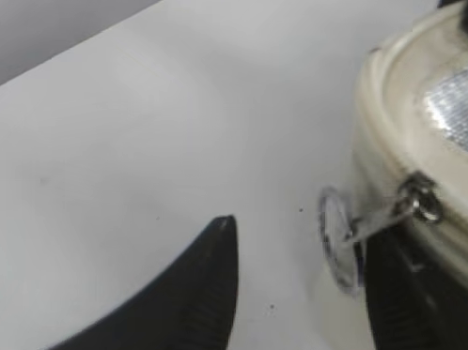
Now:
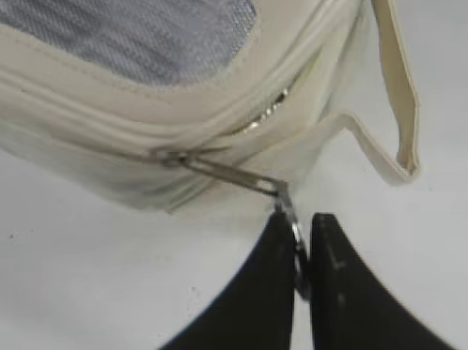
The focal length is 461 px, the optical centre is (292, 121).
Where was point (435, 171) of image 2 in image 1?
out of view
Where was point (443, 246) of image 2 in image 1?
out of view
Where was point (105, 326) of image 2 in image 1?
out of view
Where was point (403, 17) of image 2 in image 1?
out of view
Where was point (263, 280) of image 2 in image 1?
on the gripper
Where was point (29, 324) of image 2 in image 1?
out of view
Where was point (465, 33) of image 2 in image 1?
out of view
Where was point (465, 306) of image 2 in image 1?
out of view
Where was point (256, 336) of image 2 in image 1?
on the gripper
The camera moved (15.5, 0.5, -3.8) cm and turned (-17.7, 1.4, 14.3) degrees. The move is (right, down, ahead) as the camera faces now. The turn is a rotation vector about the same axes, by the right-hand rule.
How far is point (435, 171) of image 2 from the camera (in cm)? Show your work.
Match in image 1: out of view, so can't triangulate
Depth by eye: about 24.6 cm
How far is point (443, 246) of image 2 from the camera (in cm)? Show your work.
Match in image 1: out of view, so can't triangulate
Depth by eye: about 23.0 cm
